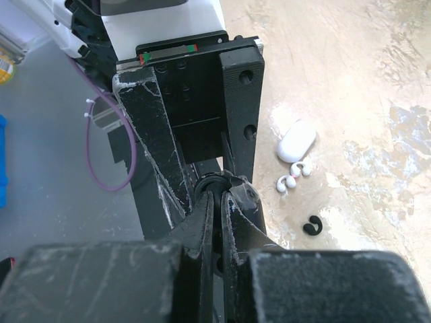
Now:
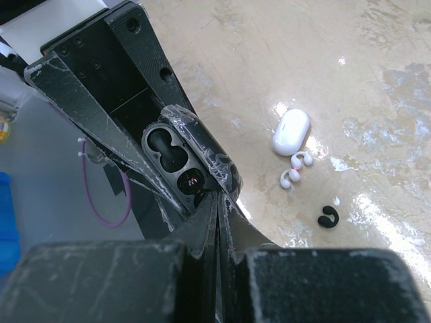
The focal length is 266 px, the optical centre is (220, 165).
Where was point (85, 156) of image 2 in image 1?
[90, 118]
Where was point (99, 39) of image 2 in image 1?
moved
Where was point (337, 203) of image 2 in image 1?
[323, 215]
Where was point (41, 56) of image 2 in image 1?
moved
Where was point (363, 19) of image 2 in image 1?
[384, 54]
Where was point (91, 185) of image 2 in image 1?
[91, 147]
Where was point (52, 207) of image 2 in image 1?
[47, 161]
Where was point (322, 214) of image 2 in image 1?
[308, 222]
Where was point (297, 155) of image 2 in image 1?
[297, 164]
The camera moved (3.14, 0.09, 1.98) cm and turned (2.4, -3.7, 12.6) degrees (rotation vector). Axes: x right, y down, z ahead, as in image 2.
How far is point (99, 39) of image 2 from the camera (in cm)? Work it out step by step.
Same point in image 1: it moved, so can't triangulate
Estimated depth ≈ 15.6 cm
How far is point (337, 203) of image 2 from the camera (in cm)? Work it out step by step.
Same point in image 1: (323, 215)
Lens distortion: small
With the camera's turn undone = (323, 215) rotated by (-2.4, 3.7, -12.6) degrees = (354, 202)
Shift in x = 354 - 337 = 17 px
Pixels from centre = 354 - 220 = 134 px
Depth = (focal length × move right - pixels from centre × move ahead) / shift = (266 × 3.14 - 134 × 1.98) / 17 = (835.24 - 265.32) / 17 = 569.92 / 17 = 33.5 cm
